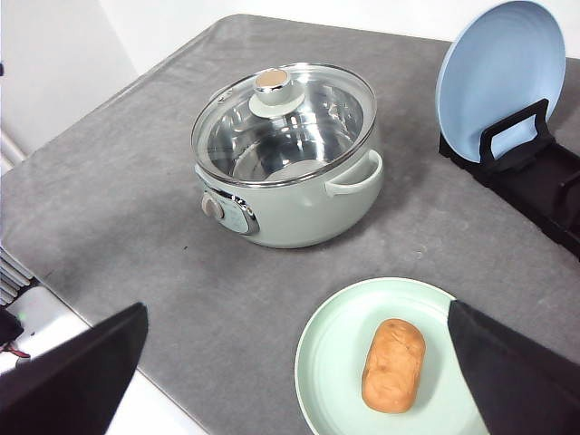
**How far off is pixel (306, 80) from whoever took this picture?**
about 574 mm

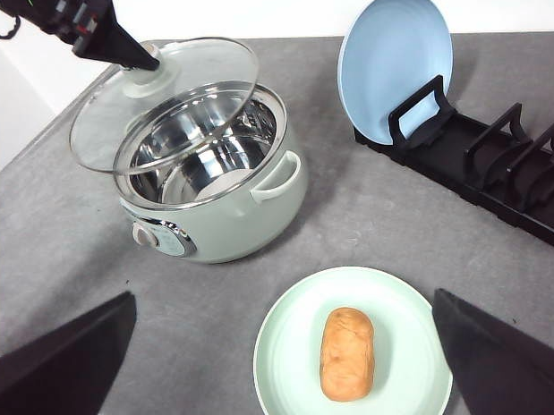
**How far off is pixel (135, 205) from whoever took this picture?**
about 481 mm

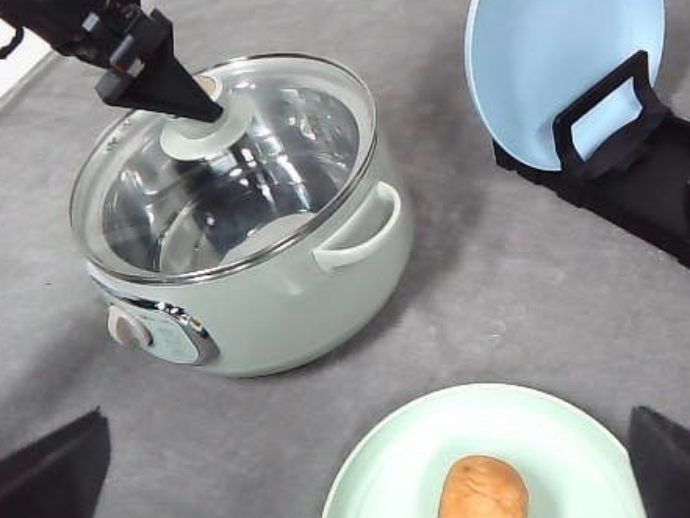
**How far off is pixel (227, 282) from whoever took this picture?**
about 455 mm

